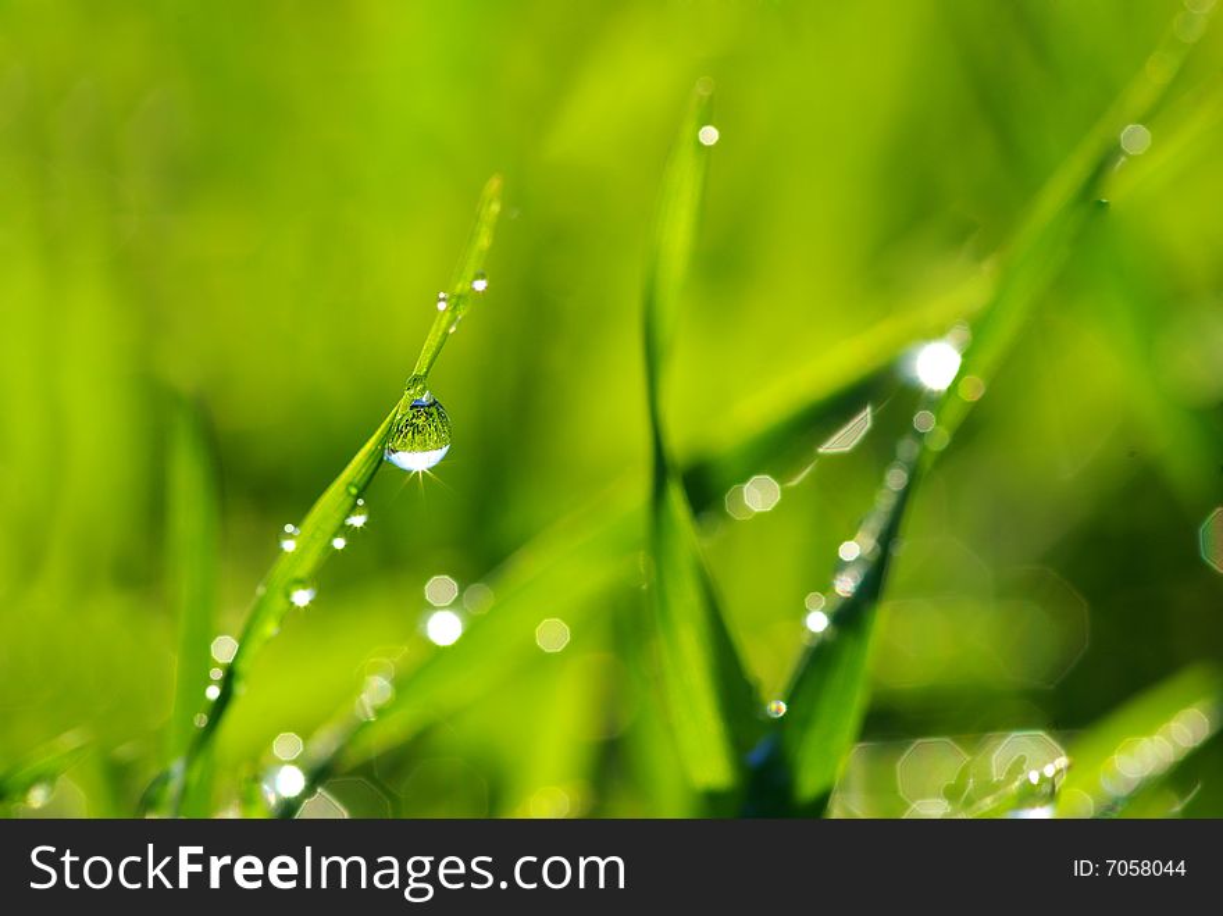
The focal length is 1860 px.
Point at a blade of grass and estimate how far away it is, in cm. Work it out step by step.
Pixel: (994, 338)
Edge pixels: (772, 805), (1166, 38)
Span in pixels = sqrt((1166 - 772)**2 + (805 - 38)**2) = 862 px
Actual span ~ 4.6 cm
Depth = focal length * actual span / span in pixels = 1860 * 4.6 / 862 = 9.9 cm
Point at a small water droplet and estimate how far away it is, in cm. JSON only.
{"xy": [420, 435], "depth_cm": 9.7}
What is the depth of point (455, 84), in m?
0.139
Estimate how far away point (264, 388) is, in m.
0.135
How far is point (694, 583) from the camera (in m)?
0.097
